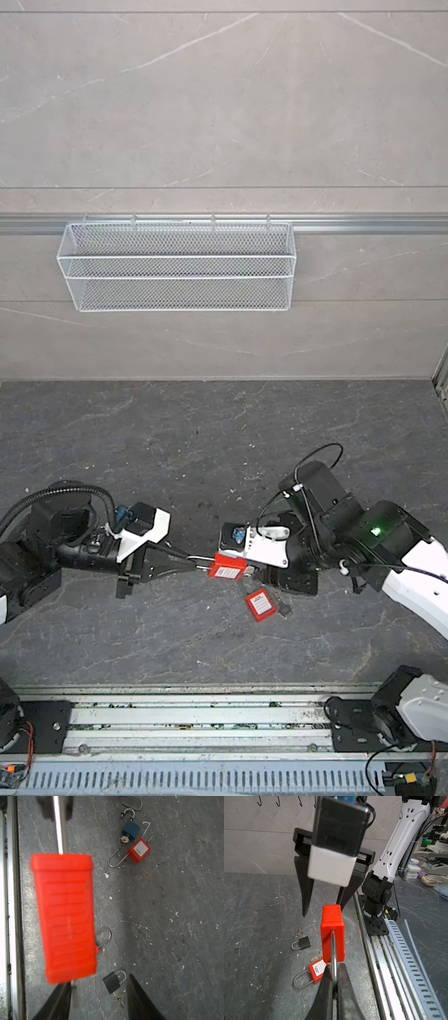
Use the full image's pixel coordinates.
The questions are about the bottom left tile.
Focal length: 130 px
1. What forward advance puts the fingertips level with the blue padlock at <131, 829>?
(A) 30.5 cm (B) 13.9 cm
A
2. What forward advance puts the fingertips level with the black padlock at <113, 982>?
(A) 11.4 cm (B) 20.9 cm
A
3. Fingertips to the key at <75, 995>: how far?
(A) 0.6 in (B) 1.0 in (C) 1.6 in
B
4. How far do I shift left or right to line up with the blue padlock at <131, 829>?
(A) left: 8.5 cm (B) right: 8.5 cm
B
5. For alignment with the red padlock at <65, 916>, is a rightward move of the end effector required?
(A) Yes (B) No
B
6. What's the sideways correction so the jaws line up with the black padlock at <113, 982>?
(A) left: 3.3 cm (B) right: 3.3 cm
B
